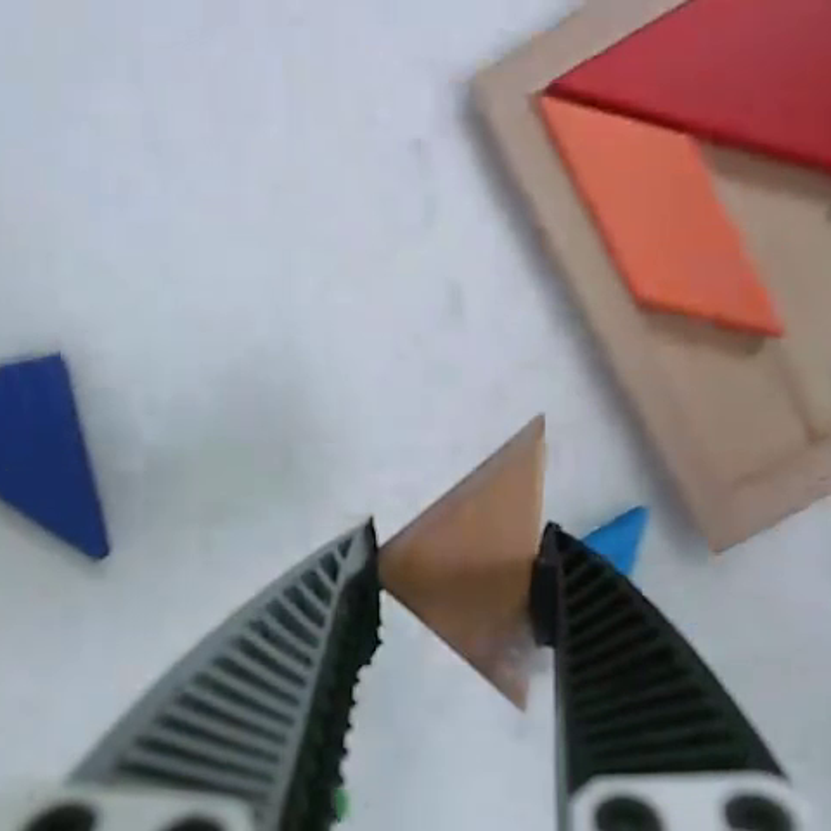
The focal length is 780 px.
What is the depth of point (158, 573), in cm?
18.3
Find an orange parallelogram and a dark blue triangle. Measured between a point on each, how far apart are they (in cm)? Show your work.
Orange parallelogram: at (657, 219), depth ~ 16.4 cm
Dark blue triangle: at (14, 442), depth ~ 17.2 cm
Difference across the image ~ 14.7 cm
Depth difference = 17.2 - 16.4 = 0.8 cm
Distance = sqrt(difference across the image**2 + depth difference**2) = sqrt(14.7**2 + 0.8**2) = 14.7 cm
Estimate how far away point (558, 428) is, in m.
0.18
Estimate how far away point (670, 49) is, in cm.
16.0
